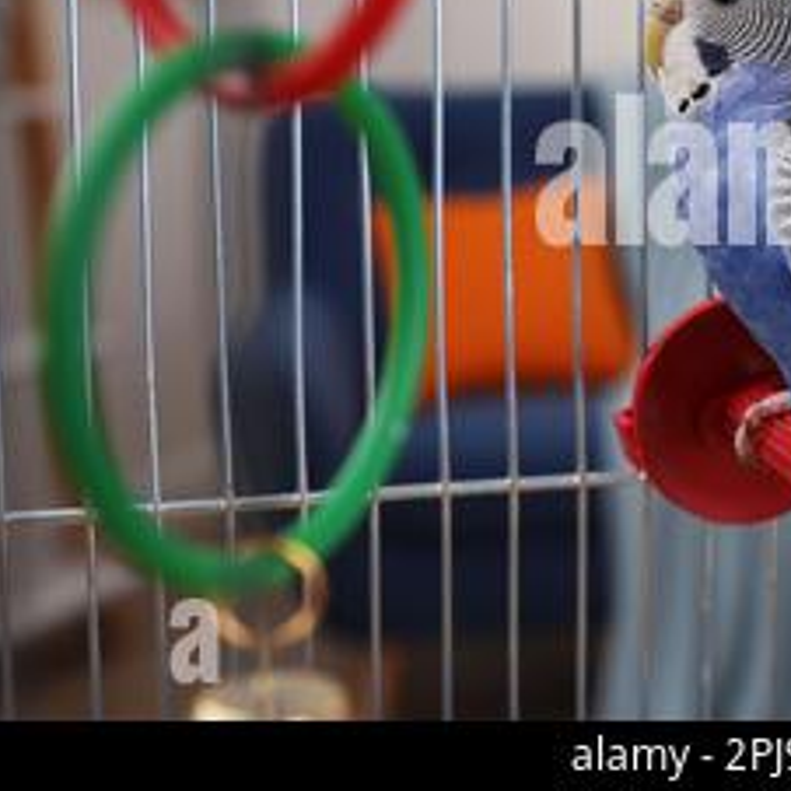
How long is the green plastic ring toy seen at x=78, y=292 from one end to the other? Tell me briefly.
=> around 73 mm
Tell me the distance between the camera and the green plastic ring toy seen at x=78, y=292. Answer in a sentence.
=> The depth is 311 mm.
